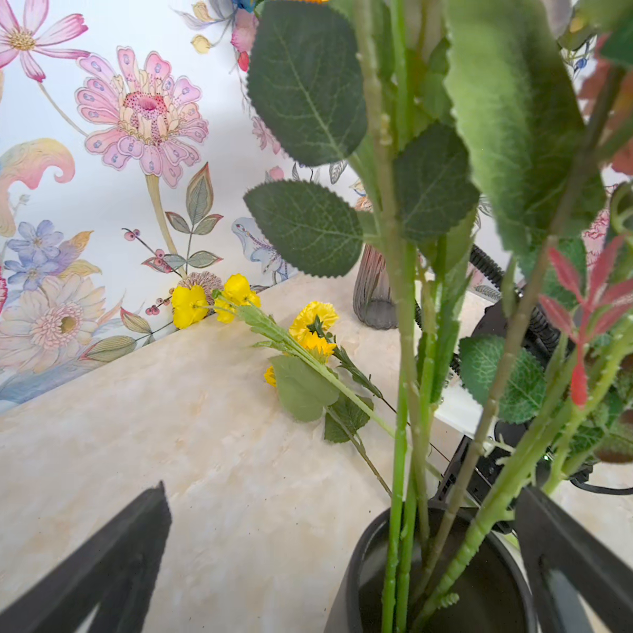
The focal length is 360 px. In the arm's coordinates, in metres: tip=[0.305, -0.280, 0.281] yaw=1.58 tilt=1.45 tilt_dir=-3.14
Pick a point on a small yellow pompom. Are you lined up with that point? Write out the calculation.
Small yellow pompom: at (312, 317)
Going straight down, the gripper lands: below the image
Error right in the image ≈ -0.036 m
Error up in the image ≈ 0.387 m
Image right, in the arm's axes = (cos(yaw), sin(yaw)) = (cos(1.58), sin(1.58)) = (-0.009, 1.000)
Image up, in the arm's axes = (-sin(yaw), cos(yaw)) = (-1.000, -0.009)
Move = error right * image right + error up * image up = -0.036 * (-0.009, 1.000) + 0.387 * (-1.000, -0.009) = (-0.387, -0.039) m
Target = tip + move = (0.305, -0.280) + (-0.387, -0.039) = (-0.082, -0.319) m
Length of the move = sqrt((-0.387)^2 + (-0.039)^2) = 0.389 m
Lined up (within 0.02 m)? 0.389 >= 0.02, so no
